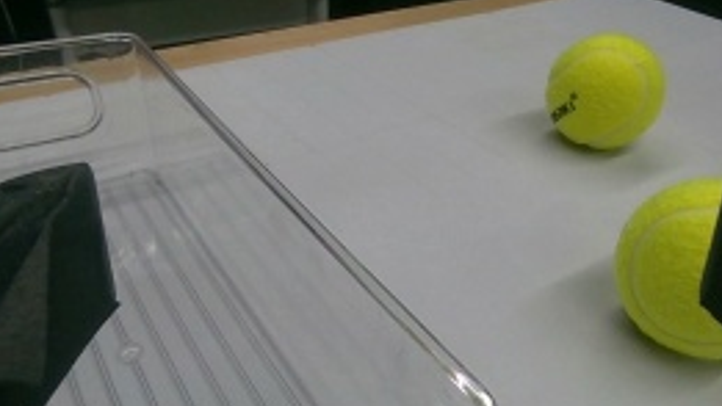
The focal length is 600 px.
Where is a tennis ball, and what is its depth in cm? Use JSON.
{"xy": [604, 87], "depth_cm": 33.0}
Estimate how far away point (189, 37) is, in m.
1.639
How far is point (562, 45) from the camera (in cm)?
52.7
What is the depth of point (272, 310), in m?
0.239
